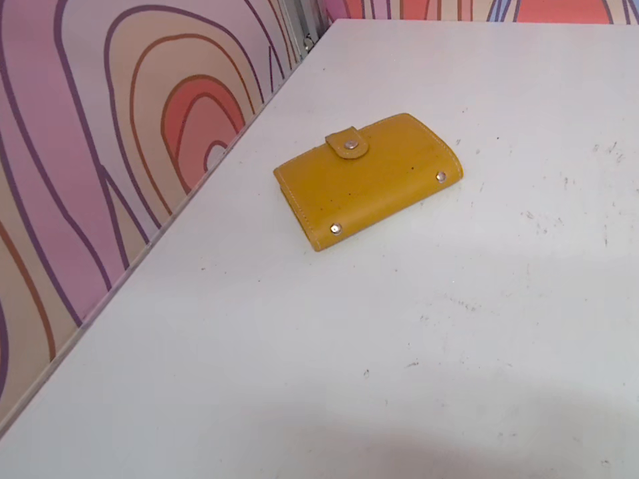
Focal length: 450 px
nearer of point (134, 75) and point (31, 24) = Point (31, 24).
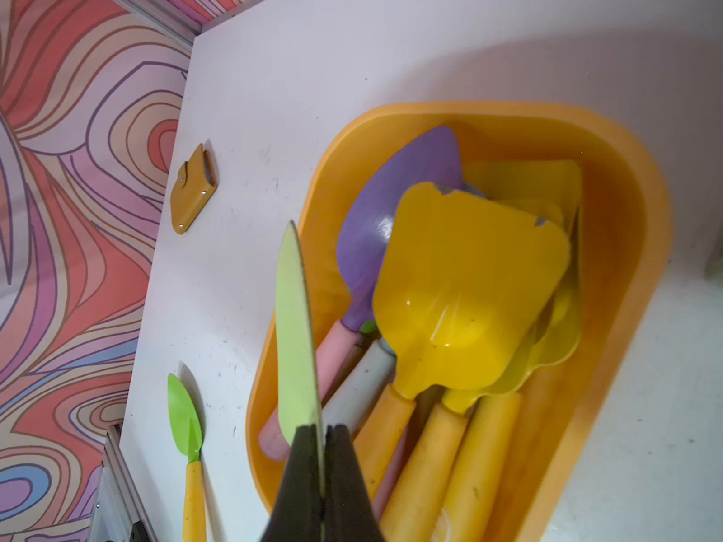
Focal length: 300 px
nearer of point (639, 303) and point (242, 338) = Point (639, 303).
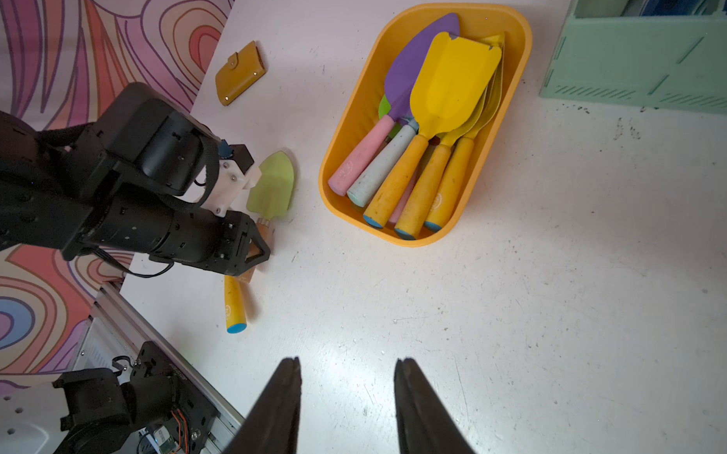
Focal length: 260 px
nearer of point (122, 72) and point (452, 205) = Point (452, 205).
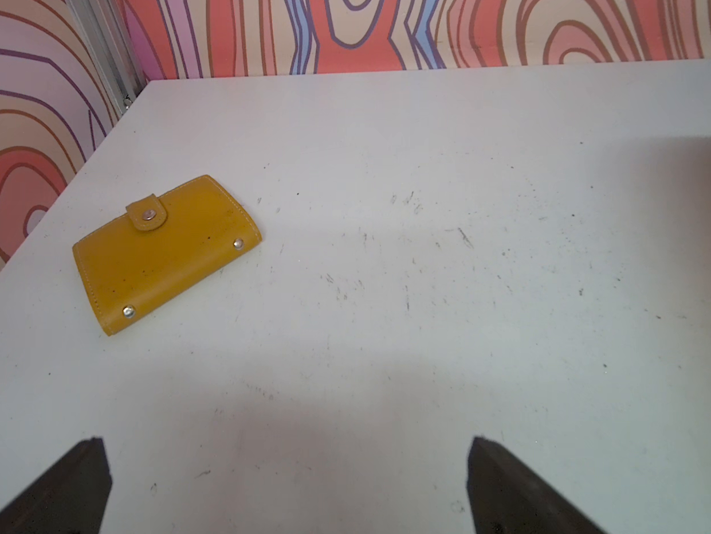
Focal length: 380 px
nearer of point (175, 61) and point (603, 349) = Point (603, 349).
